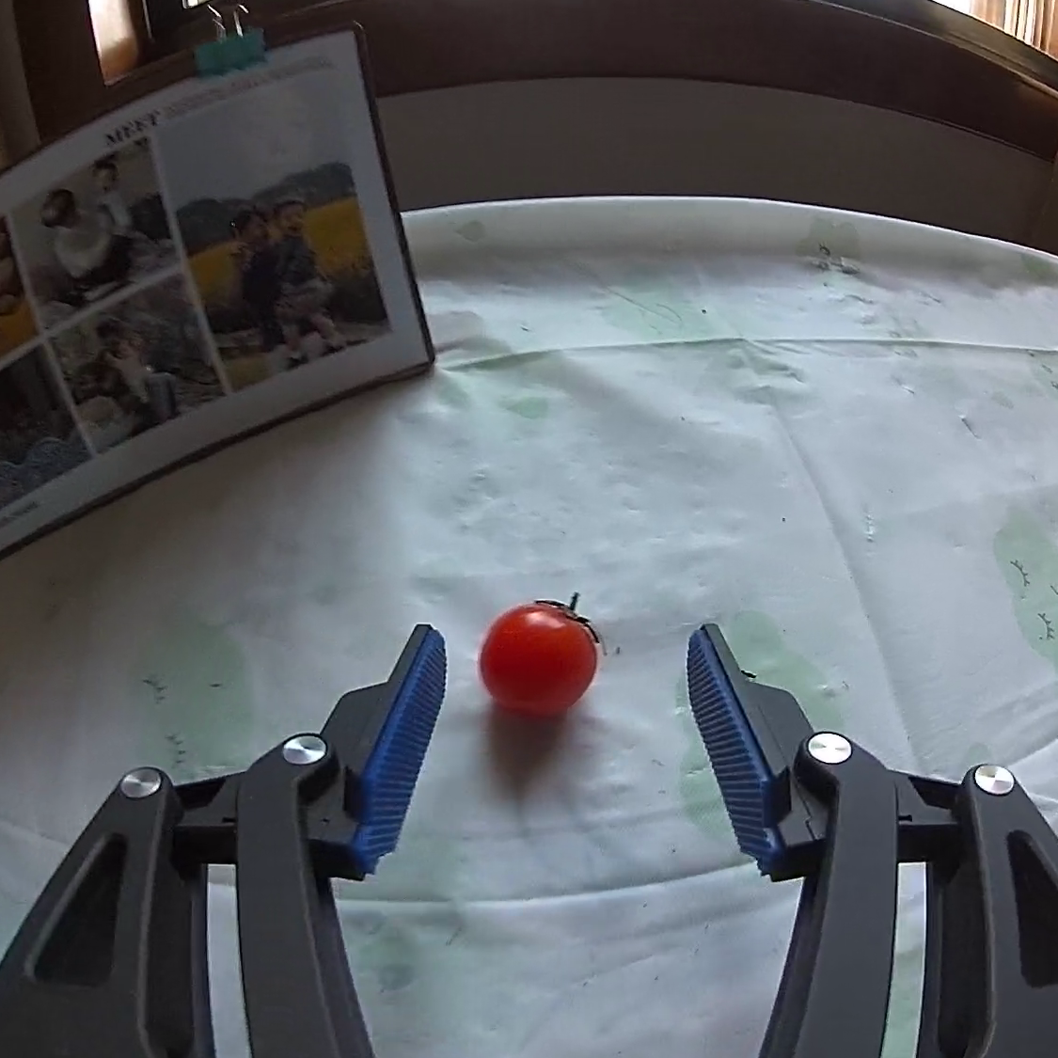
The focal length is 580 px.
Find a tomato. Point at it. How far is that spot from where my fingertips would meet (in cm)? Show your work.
Where the fingertips would meet: at (561, 644), depth ~ 13.1 cm
Tomato: at (539, 656), depth ~ 12.4 cm
Forward = object depth - fingertip depth = 12.4 - 13.1 = -0.7 cm
Right of the fingertips ~ -0.5 cm
Down from the fingertips ~ 0.1 cm
Total distance = sqrt(forward**2 + right**2 + down**2) = sqrt((-0.7)**2 + (-0.5)**2 + 0.1**2) = 0.9 cm
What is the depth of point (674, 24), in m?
0.415
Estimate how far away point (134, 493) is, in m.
0.186
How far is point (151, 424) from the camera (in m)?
0.181
